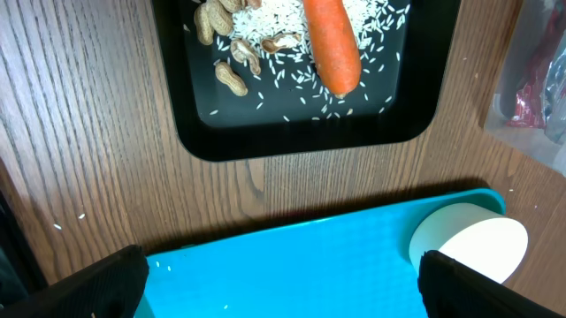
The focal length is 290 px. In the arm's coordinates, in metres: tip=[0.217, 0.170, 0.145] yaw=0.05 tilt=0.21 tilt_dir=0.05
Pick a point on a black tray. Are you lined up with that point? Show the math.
Black tray: pixel (246, 132)
Spot straight below the gripper: (243, 120)
Gap right in the picture ≈ 0.002 m
Gap up in the picture ≈ -0.009 m
Picture right, in the arm's axes = (cos(yaw), sin(yaw)) = (cos(0.05), sin(0.05)) = (0.999, 0.050)
Picture up, in the arm's axes = (-sin(yaw), cos(yaw)) = (-0.050, 0.999)
Move = gap right × picture right + gap up × picture up = 0.002 × (0.999, 0.050) + (-0.009) × (-0.050, 0.999) = (0.002, -0.009) m
Goal = tip + move = (0.217, 0.170) + (0.002, -0.009) = (0.219, 0.161) m
Distance to move = √(0.002² + (-0.009)²) = 0.009 m
Lined up (within 0.02 m)? 0.009 < 0.02, so yes
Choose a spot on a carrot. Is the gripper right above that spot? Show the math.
Carrot: pixel (332, 39)
Spot straight below the gripper: (243, 120)
Gap right in the picture ≈ 0.059 m
Gap up in the picture ≈ 0.061 m
Picture right, in the arm's axes = (cos(yaw), sin(yaw)) = (cos(0.05), sin(0.05)) = (0.999, 0.050)
Picture up, in the arm's axes = (-sin(yaw), cos(yaw)) = (-0.050, 0.999)
Move = gap right × picture right + gap up × picture up = 0.059 × (0.999, 0.050) + 0.061 × (-0.050, 0.999) = (0.056, 0.064) m
Goal = tip + move = (0.217, 0.170) + (0.056, 0.064) = (0.273, 0.234) m
Distance to move = √(0.056² + 0.064²) = 0.085 m
Lined up (within 0.02 m)? 0.085 ≥ 0.02, so no
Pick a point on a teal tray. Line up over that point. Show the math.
Teal tray: pixel (325, 268)
Spot straight below the gripper: (243, 120)
Gap right in the picture ≈ 0.081 m
Gap up in the picture ≈ -0.178 m
Picture right, in the arm's axes = (cos(yaw), sin(yaw)) = (cos(0.05), sin(0.05)) = (0.999, 0.050)
Picture up, in the arm's axes = (-sin(yaw), cos(yaw)) = (-0.050, 0.999)
Move = gap right × picture right + gap up × picture up = 0.081 × (0.999, 0.050) + (-0.178) × (-0.050, 0.999) = (0.090, -0.174) m
Goal = tip + move = (0.217, 0.170) + (0.090, -0.174) = (0.307, -0.004) m
Distance to move = √(0.090² + (-0.174)²) = 0.196 m
Already lined up (within 0.02 m)? 0.196 ≥ 0.02, so no
